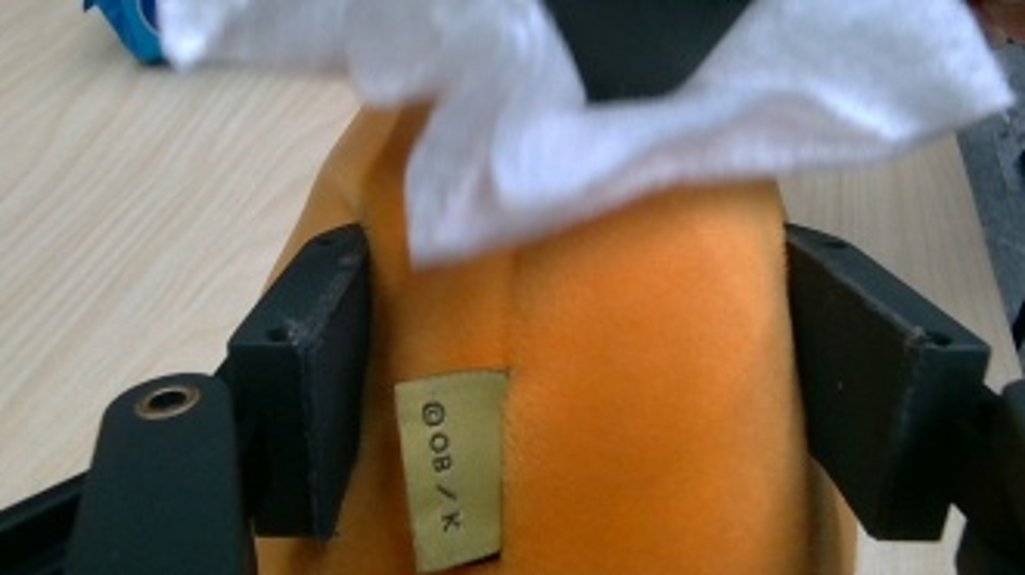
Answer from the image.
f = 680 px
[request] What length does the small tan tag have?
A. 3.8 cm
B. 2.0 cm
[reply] B
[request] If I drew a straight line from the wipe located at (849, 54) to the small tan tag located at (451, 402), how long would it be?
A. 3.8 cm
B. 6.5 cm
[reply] B
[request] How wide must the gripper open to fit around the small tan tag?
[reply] 1.0 cm
